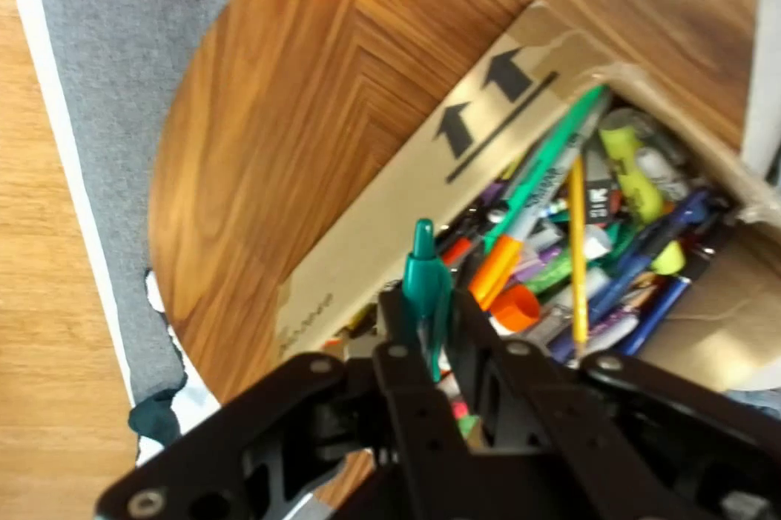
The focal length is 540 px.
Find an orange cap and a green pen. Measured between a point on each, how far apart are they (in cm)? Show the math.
Orange cap: at (514, 307), depth ~ 33.5 cm
Green pen: at (421, 277), depth ~ 15.7 cm
Offset in the image plane ~ 9.0 cm
Depth offset = 33.5 - 15.7 = 17.8 cm
Total distance = sqrt(offset in the image plane**2 + depth offset**2) = sqrt(9.0**2 + 17.8**2) = 19.9 cm
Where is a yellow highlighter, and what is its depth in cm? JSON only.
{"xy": [638, 181], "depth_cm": 28.9}
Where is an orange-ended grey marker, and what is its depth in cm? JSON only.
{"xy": [498, 268], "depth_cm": 31.8}
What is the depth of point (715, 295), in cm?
32.5
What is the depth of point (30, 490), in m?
2.188
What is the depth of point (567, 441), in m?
0.089
